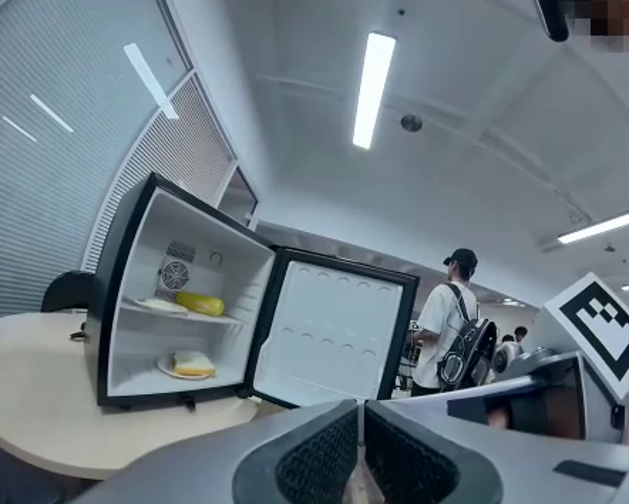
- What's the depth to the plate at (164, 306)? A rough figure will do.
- It's 45 centimeters away.
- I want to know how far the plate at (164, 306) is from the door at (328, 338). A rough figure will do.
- Best guess: 41 centimeters.
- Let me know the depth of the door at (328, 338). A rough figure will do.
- I'd estimate 55 centimeters.
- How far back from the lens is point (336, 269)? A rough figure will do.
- Somewhere near 60 centimeters.
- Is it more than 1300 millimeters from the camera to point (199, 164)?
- yes
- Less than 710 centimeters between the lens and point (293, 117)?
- yes
